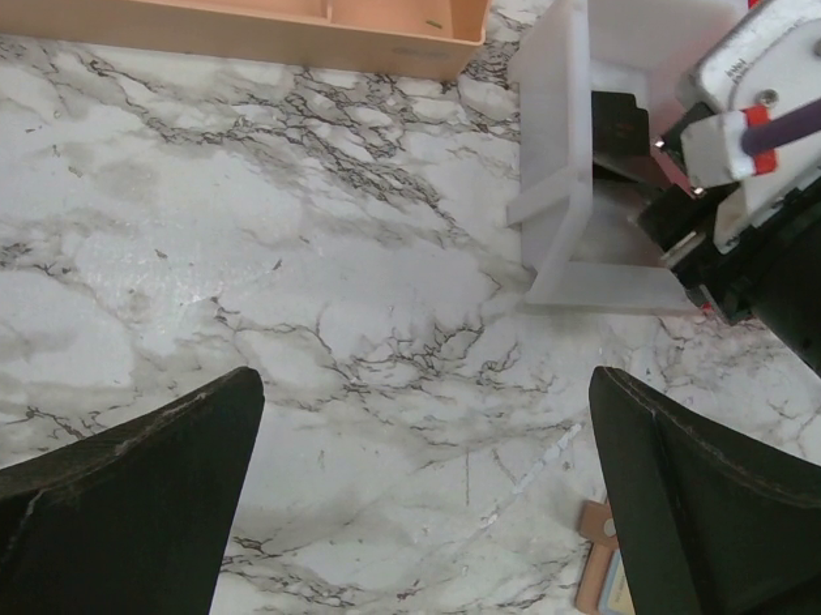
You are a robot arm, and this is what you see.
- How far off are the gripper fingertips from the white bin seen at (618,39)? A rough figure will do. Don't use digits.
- three hundred millimetres
